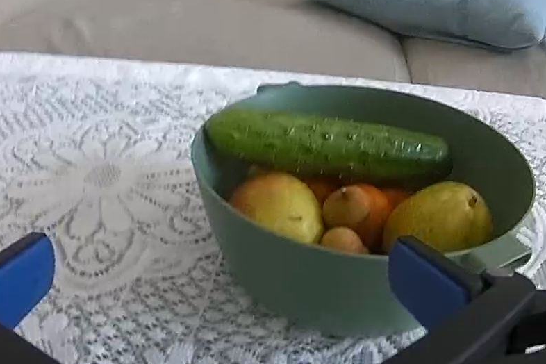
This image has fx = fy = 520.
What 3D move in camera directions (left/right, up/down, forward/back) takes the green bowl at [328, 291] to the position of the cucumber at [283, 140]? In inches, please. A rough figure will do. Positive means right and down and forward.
(0, -2, 4)

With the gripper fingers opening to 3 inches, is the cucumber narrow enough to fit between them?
yes

